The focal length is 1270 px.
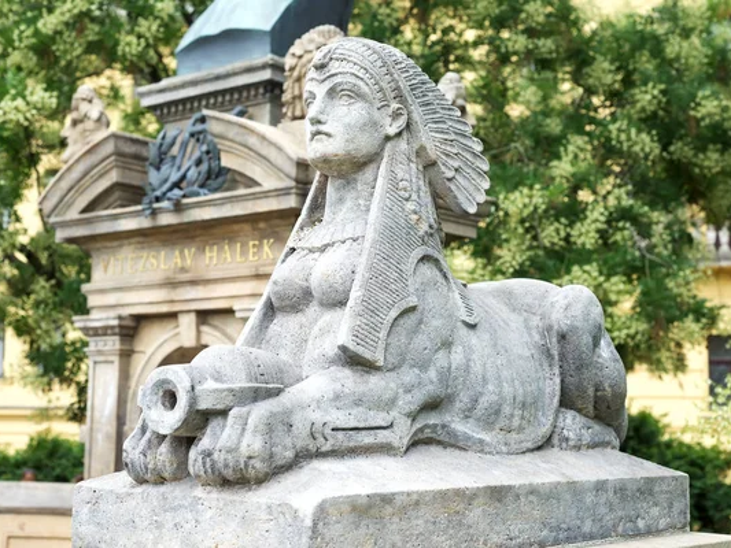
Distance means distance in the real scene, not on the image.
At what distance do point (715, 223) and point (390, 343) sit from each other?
11394 mm

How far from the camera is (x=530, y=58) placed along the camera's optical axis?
48.3ft

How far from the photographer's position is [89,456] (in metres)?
10.7

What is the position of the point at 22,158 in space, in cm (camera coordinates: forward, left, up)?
(1417, 383, 130)

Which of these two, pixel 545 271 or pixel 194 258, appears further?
pixel 545 271

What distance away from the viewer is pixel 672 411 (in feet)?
72.1

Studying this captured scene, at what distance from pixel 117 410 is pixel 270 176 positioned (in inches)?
109

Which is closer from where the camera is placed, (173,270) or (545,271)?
(173,270)

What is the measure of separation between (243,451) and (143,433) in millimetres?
511

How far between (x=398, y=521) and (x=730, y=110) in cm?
1080

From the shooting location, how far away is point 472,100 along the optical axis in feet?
47.6

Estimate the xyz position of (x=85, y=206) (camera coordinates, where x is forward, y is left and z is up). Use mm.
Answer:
(10680, 2356, 572)

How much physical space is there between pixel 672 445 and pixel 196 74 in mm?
8245

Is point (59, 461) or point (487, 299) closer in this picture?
point (487, 299)

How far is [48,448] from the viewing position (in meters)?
18.5

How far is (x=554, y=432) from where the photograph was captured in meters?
4.99

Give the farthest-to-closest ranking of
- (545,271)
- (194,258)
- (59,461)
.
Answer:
1. (59,461)
2. (545,271)
3. (194,258)

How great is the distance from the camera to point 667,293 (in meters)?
12.8

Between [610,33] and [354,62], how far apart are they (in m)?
10.6

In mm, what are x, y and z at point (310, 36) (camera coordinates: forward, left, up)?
(9488, 409, 1775)

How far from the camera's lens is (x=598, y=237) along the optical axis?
13174mm

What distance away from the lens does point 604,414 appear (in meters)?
5.19

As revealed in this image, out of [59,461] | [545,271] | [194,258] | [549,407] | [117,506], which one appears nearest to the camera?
[117,506]
